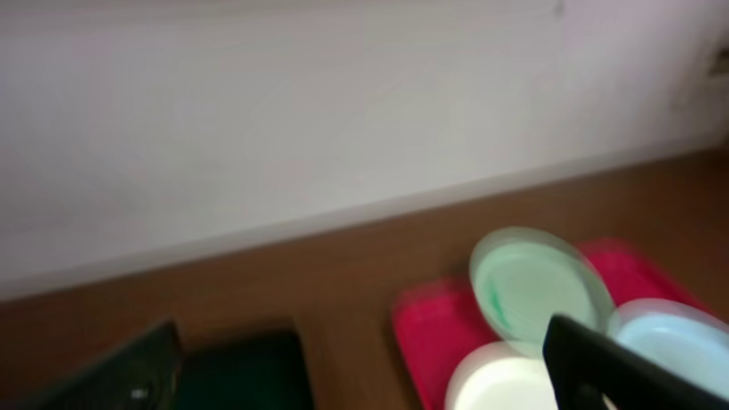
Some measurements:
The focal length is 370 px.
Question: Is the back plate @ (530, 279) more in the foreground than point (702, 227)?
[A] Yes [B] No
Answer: [A]

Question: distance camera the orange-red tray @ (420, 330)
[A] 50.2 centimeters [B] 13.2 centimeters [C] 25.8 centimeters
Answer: [A]

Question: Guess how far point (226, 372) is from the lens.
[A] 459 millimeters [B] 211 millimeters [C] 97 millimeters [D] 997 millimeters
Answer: [A]

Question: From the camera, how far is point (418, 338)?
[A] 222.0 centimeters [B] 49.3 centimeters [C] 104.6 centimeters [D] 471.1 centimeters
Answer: [B]

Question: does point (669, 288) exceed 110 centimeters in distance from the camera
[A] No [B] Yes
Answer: [A]

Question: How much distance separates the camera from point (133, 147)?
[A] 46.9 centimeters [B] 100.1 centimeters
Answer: [A]

